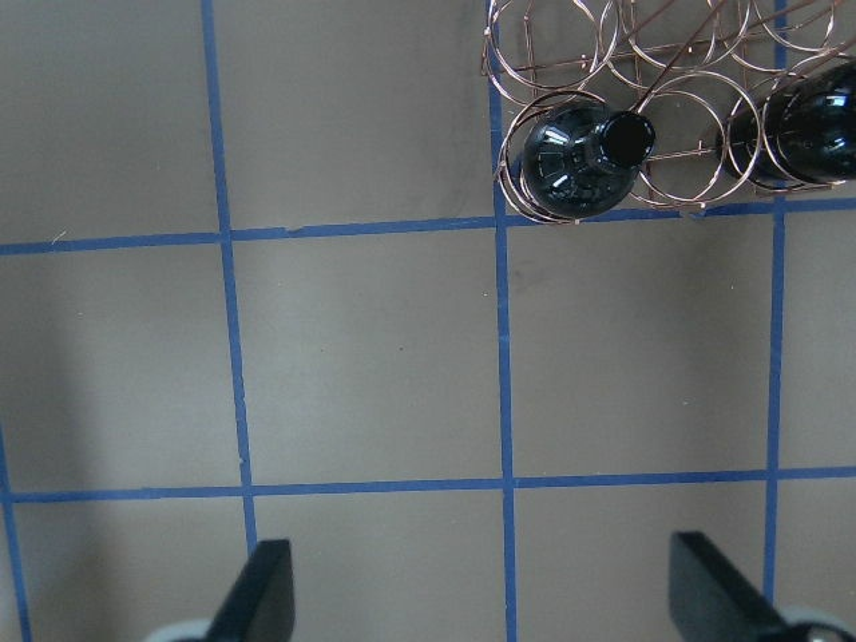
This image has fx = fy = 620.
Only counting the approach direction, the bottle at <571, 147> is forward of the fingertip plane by 0.212 meters.
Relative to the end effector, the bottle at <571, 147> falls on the right.
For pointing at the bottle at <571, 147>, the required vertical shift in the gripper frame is up.
